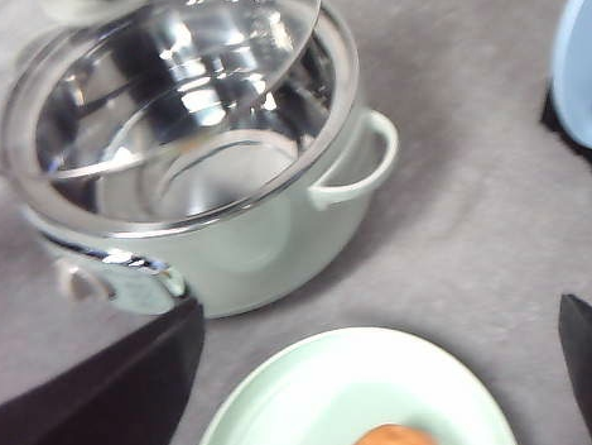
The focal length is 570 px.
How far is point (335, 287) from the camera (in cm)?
44.2
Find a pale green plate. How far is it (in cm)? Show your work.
Pixel: (343, 382)
Opposite edges: (221, 405), (497, 405)
Span in the image = 497 - 221 = 276 px
Real span ≈ 17.6 cm
Distance = focal length × real span / span in the image = 570 × 17.6 / 276 = 36.3 cm
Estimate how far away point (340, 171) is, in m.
0.36
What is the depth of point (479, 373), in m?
0.40
